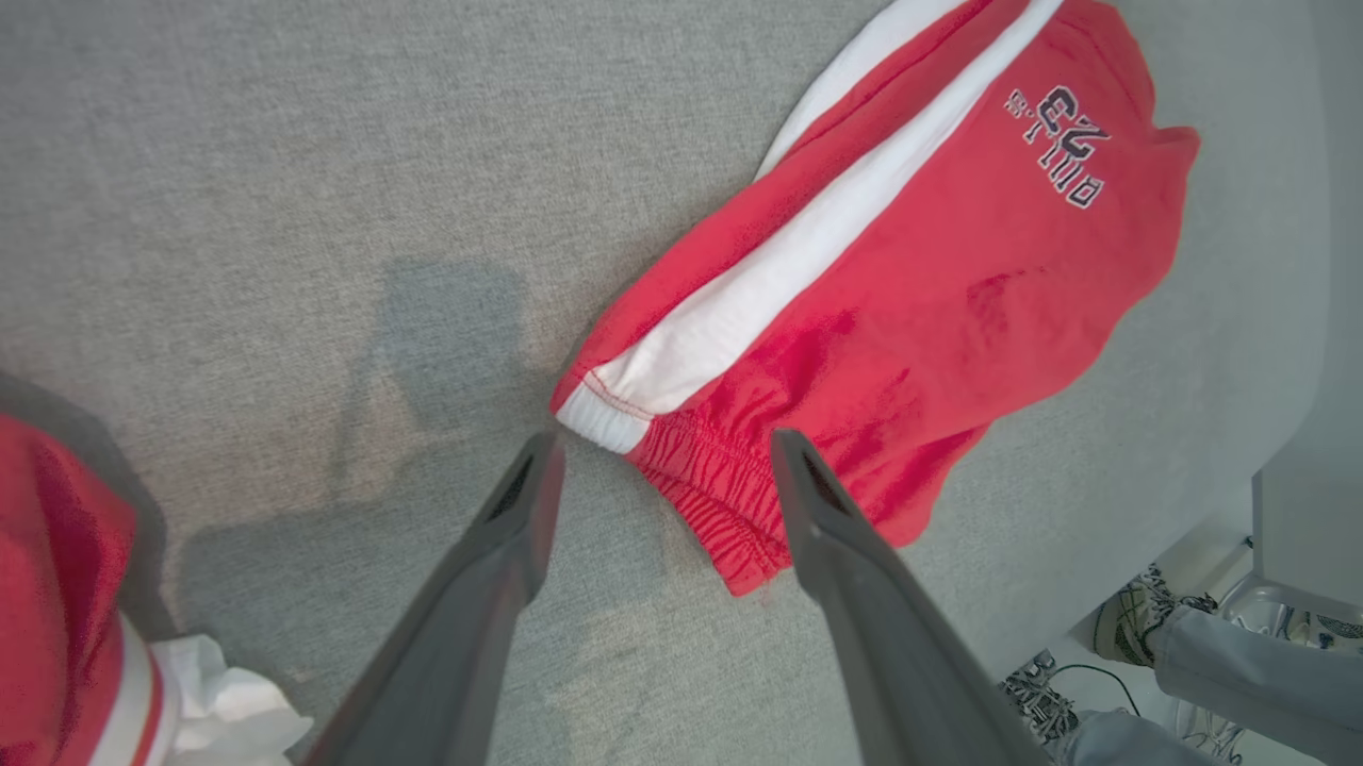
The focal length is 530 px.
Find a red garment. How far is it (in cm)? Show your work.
Location: (904, 276)
Endpoints: (767, 152), (1031, 404)
Span in the image = sqrt((1031 - 767)**2 + (404 - 152)**2) = 365 px
Actual span ~ 15.1 cm
Distance from the camera = focal length * actual span / span in the image = 530 * 15.1 / 365 = 21.9 cm
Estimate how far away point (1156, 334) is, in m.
0.308
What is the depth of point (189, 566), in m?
0.135
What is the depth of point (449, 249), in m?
0.157
